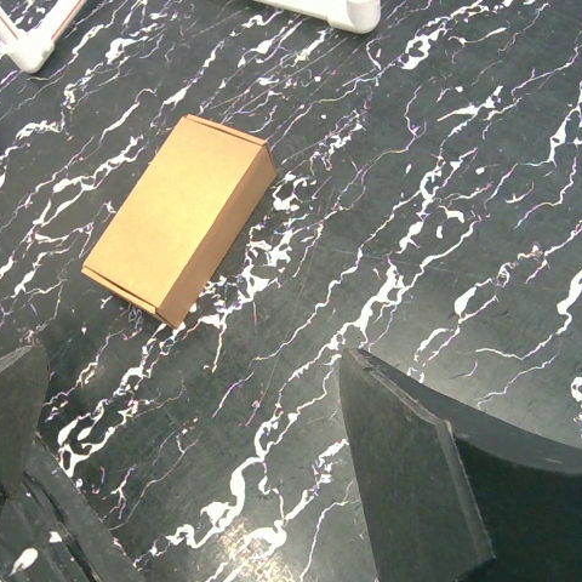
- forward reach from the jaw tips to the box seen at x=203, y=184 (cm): 29.7
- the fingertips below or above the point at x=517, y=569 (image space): above
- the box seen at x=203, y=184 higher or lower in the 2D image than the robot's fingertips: higher
